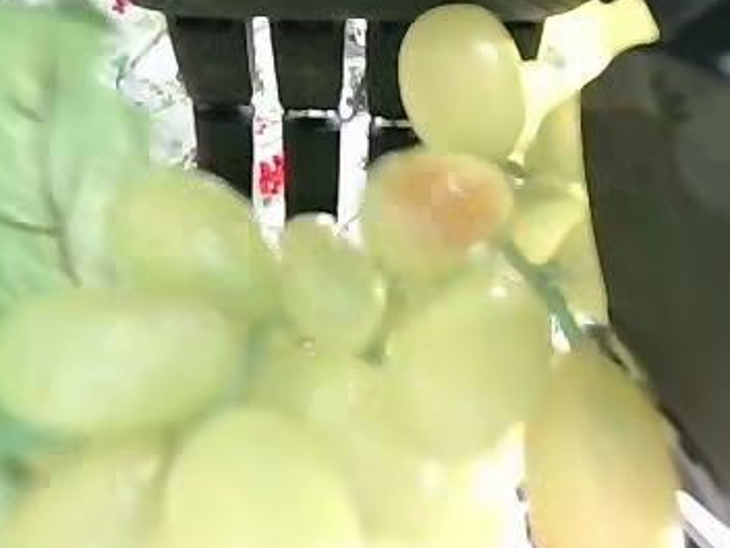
I'd like to know the distance between the surface at (592, 459) and the surface at (322, 318).
36 mm

how far away is the surface at (314, 528) from the camera in this shot
73 mm

Estimate how far from the lens the surface at (492, 412) is.
78 mm

I'd like the distance from the camera to the surface at (592, 459).
79 mm

Estimate how far from the lens the surface at (305, 397) is.
77 mm

